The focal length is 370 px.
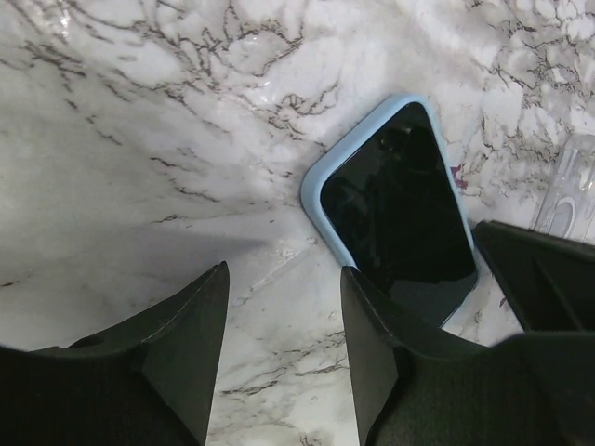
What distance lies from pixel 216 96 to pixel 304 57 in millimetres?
39

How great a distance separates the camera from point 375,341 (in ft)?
0.27

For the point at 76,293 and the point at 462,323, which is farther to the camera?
the point at 462,323

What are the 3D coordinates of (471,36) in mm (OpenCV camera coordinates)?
(88, -98, 185)

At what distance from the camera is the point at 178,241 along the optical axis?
5.43 inches

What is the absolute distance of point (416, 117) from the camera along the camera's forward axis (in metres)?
0.17

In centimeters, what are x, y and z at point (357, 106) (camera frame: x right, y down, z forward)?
(2.5, -5.4, 16.1)

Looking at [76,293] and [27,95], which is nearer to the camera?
[27,95]

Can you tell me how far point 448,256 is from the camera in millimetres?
214

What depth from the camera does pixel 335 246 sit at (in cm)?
16.9

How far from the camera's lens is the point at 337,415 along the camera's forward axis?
228mm

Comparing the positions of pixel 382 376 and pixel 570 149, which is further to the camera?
pixel 570 149

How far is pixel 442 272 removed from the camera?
0.22 metres

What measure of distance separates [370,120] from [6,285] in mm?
148

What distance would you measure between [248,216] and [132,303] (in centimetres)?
5.5

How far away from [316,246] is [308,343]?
5.5 cm

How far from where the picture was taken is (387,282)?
192 mm

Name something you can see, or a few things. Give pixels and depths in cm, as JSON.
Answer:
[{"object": "light-blue phone case", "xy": [310, 190], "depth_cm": 15.3}]
